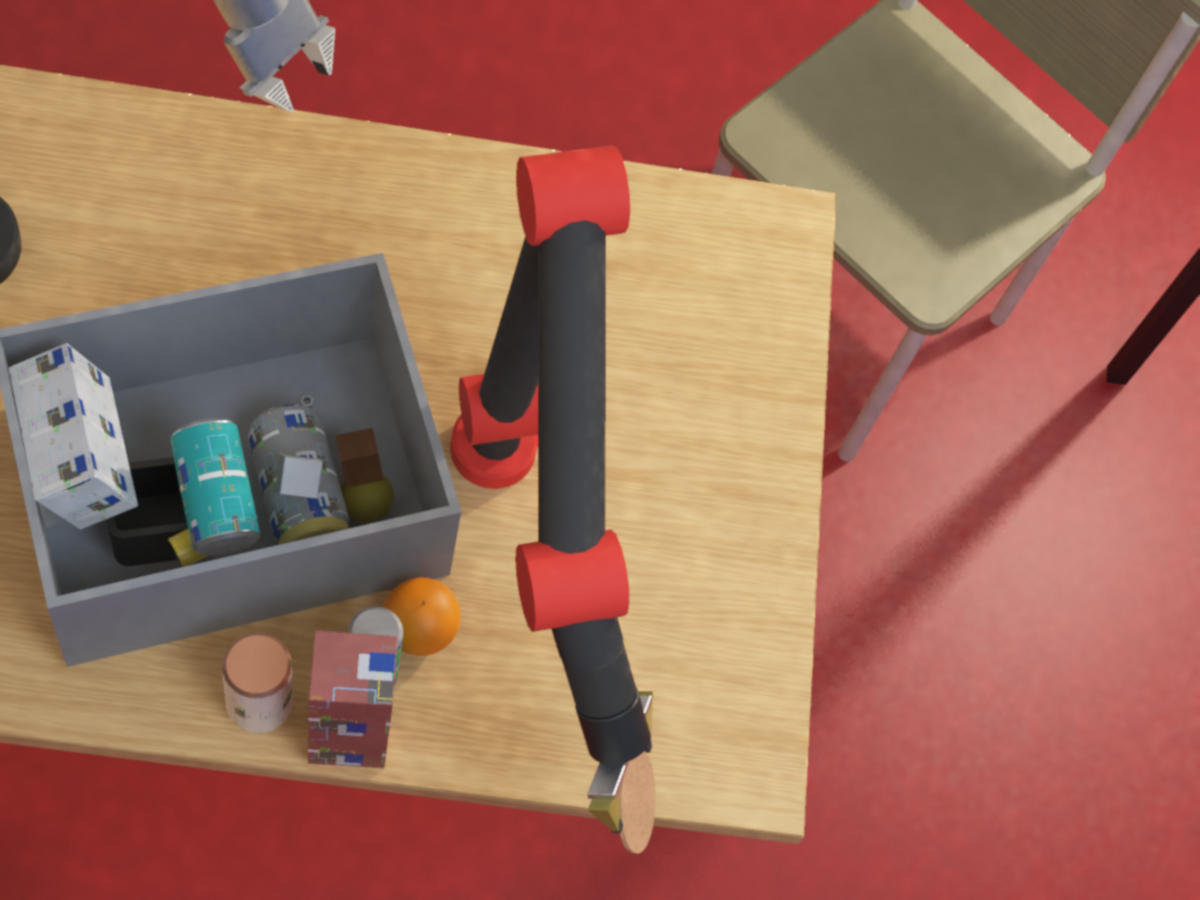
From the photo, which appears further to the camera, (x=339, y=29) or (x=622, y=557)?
(x=339, y=29)

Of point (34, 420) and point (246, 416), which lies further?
point (246, 416)

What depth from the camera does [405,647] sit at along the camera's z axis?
204.8 cm

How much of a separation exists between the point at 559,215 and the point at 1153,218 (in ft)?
7.106

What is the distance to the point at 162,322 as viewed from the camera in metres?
2.064

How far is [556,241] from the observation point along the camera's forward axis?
1.600 m

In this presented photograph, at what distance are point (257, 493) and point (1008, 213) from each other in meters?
1.282

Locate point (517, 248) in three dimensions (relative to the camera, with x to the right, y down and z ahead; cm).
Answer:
(-9.4, -23.0, 231.2)

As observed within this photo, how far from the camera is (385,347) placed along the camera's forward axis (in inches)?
84.77

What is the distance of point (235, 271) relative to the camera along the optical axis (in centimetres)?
225.1

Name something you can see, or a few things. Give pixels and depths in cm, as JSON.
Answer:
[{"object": "can", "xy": [257, 682], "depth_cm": 193.1}, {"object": "cube", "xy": [298, 476], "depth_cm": 201.0}]

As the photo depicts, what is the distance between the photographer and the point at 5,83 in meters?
2.314

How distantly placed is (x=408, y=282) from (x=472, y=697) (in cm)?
49.0

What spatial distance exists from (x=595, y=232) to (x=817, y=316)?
30.13 inches

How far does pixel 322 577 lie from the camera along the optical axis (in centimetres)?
202.7

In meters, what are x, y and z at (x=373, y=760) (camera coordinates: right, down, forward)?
(-0.225, 0.308, 2.012)

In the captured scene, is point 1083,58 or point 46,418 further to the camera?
point 1083,58

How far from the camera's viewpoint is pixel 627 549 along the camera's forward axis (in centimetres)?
217.3
